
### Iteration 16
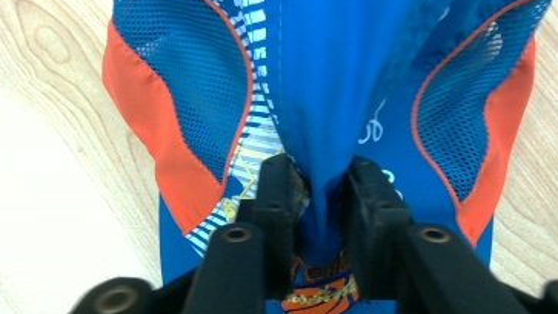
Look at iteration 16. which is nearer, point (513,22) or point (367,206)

point (367,206)


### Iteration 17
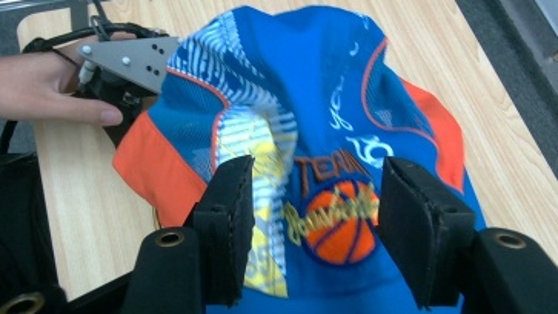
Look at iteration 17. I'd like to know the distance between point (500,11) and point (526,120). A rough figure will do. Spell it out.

eighteen inches


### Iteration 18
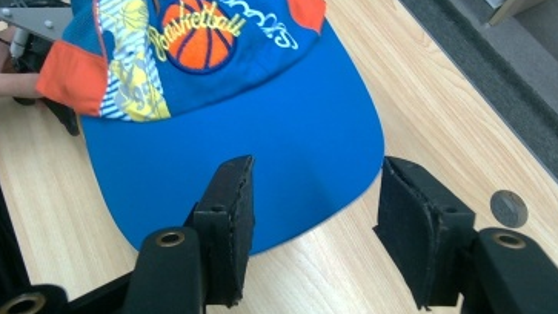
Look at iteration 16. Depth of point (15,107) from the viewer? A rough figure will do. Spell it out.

seven inches

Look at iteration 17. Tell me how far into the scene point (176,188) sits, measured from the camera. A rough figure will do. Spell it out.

six inches

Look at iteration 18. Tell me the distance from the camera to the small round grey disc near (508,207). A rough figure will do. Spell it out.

sixteen inches

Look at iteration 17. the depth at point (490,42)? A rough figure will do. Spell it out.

forty-eight inches

